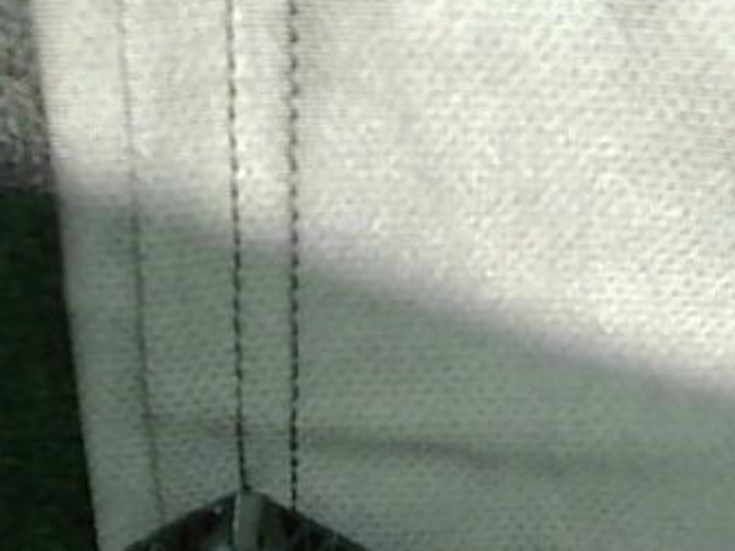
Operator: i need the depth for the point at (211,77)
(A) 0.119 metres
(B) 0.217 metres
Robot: (A)
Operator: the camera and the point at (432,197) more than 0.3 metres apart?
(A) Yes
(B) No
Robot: (B)
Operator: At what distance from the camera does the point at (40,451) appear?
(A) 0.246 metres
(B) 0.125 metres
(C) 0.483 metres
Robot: (B)
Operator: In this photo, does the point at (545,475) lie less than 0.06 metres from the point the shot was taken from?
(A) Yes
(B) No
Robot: (B)
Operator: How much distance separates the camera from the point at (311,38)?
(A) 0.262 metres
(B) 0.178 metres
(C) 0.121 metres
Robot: (C)
